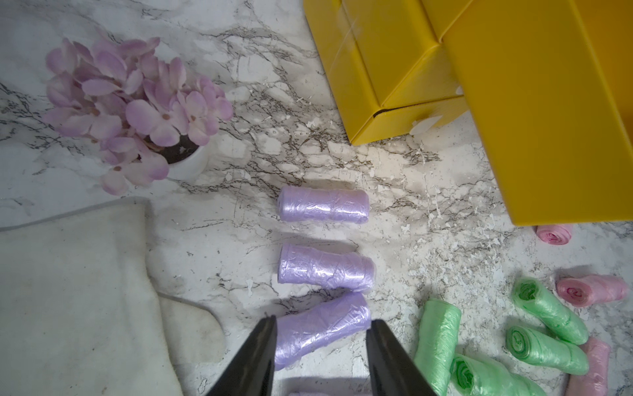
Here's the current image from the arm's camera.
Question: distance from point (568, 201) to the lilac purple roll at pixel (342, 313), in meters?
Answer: About 0.182m apart.

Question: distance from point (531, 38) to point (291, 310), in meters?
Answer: About 0.261m apart.

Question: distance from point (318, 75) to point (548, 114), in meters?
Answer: About 0.254m apart.

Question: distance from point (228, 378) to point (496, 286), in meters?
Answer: About 0.381m apart.

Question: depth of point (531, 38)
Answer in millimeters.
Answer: It's roughly 115mm from the lens.

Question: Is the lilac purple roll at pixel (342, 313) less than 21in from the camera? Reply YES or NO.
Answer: YES

